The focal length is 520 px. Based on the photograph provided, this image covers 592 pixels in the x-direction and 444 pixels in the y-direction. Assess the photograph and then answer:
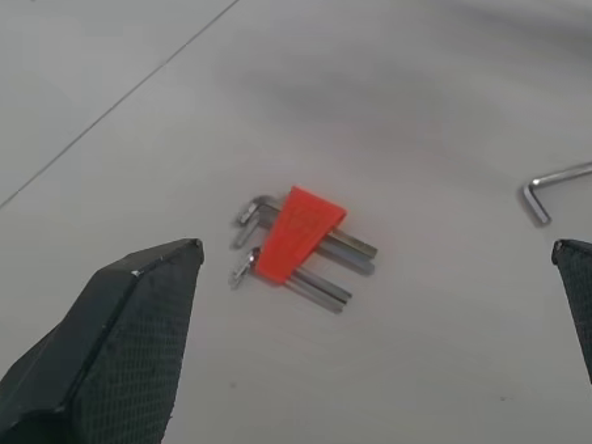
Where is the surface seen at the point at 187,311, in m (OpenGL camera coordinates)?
(-0.019, -0.016, -0.096)

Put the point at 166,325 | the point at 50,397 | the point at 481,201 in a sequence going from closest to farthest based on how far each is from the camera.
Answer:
the point at 50,397
the point at 166,325
the point at 481,201

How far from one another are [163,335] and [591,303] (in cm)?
7.2

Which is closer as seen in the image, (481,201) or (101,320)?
(101,320)

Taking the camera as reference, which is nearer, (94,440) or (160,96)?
(94,440)

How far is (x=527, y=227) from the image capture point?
25.1 centimetres

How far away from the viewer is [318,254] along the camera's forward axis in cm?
24.3

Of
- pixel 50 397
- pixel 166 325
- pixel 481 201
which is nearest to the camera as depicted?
pixel 50 397

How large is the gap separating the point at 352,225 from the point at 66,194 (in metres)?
0.143

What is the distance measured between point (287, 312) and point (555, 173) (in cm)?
16.4

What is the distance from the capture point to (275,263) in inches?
9.36

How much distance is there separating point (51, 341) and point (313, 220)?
0.184 metres

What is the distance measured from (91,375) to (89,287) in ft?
0.054

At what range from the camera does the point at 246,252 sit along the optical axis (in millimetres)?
243

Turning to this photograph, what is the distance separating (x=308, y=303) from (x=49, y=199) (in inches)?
5.49

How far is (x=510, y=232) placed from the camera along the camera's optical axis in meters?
0.249

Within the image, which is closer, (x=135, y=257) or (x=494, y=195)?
(x=135, y=257)

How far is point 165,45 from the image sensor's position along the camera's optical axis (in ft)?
1.087

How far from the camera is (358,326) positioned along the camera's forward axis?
0.727 ft

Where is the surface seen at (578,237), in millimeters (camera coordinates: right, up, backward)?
(140, -8, -246)

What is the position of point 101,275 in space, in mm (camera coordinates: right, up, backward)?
(-28, -8, -78)

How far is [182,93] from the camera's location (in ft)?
0.999

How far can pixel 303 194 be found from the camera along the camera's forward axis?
0.253 m
